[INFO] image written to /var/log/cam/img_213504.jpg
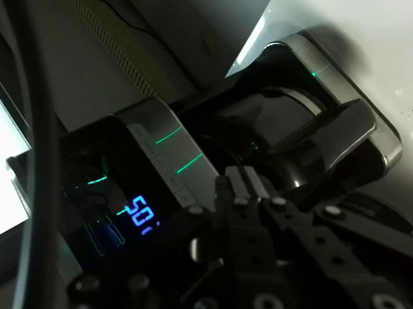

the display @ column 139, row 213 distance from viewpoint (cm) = 22.9
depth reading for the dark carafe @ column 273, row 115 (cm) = 34.4
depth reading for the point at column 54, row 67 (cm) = 70.8
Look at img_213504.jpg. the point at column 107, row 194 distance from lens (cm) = 22.7
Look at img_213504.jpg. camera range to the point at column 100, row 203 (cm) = 22.3
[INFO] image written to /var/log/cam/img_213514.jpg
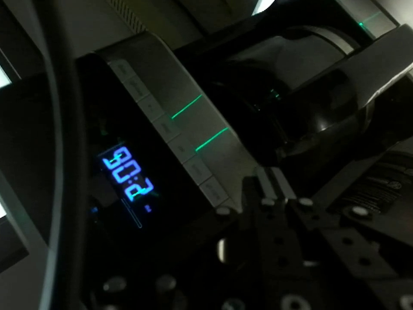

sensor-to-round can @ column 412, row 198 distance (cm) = 30.3
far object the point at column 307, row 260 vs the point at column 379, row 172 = point at column 379, row 172
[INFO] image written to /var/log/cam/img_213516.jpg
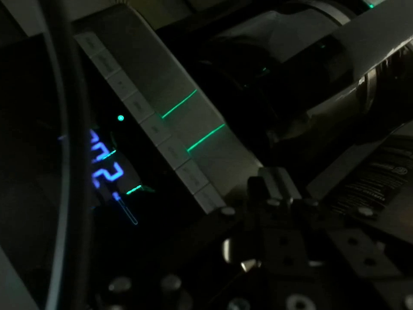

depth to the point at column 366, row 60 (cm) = 17.6
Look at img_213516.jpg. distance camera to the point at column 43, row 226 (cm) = 15.0
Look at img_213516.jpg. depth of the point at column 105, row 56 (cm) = 18.5
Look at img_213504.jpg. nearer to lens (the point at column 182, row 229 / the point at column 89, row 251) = point at column 182, row 229
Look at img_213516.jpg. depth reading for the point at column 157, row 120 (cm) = 17.7
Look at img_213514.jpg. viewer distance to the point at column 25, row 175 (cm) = 17.0
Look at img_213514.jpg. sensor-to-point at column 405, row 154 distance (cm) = 35.2
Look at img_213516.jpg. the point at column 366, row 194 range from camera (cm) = 27.6
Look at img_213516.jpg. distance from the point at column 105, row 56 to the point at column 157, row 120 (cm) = 5.0
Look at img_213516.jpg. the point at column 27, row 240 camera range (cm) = 14.6
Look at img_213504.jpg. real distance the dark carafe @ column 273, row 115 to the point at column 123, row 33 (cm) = 56.2
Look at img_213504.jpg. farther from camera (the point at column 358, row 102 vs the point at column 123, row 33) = point at column 123, row 33
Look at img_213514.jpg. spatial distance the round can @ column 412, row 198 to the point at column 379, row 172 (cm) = 4.0
